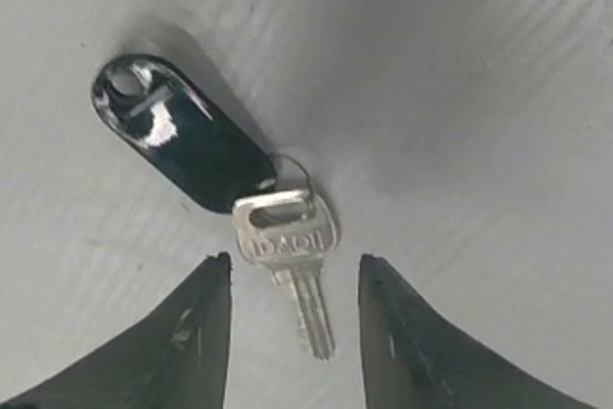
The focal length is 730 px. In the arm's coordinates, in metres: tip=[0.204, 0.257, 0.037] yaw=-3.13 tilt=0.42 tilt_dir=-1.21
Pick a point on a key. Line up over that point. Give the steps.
Key: at (287, 231)
Spot straight below the gripper: (311, 209)
Gap right in the image ≈ -0.006 m
Gap up in the image ≈ -0.006 m
Image right, in the arm's axes = (cos(yaw), sin(yaw)) = (cos(-3.13), sin(-3.13)) = (-1.000, -0.012)
Image up, in the arm's axes = (-sin(yaw), cos(yaw)) = (0.012, -1.000)
Move = gap right × image right + gap up × image up = -0.006 × (-1.000, -0.012) + (-0.006) × (0.012, -1.000) = (0.006, 0.006) m
New position = tip + move = (0.204, 0.257) + (0.006, 0.006) = (0.210, 0.263) m
Length of the move = √(0.006² + 0.006²) = 0.008 m
Lined up already (within 0.02 m)? 0.008 < 0.02, so yes
